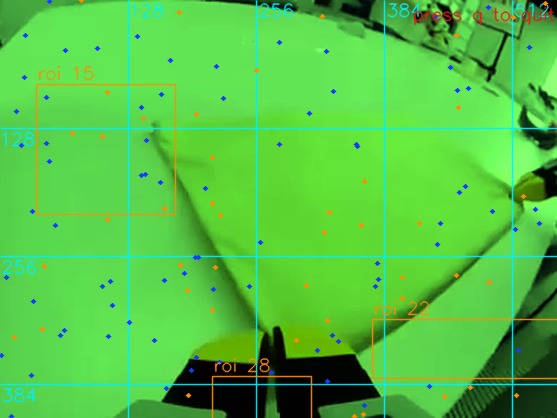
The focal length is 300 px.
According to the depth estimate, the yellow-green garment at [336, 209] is 21.3 cm from the camera.
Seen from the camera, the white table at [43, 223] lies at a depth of 14.8 cm.
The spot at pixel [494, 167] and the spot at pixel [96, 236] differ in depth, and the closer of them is the spot at pixel [96, 236].
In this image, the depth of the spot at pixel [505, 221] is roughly 26.9 cm.
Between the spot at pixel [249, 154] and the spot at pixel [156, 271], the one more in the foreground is the spot at pixel [156, 271].
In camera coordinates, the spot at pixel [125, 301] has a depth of 13.4 cm.
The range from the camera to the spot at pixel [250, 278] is 15.7 cm.
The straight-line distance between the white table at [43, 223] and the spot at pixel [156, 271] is 8.5 cm.
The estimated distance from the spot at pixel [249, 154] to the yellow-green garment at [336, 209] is 8.2 cm.
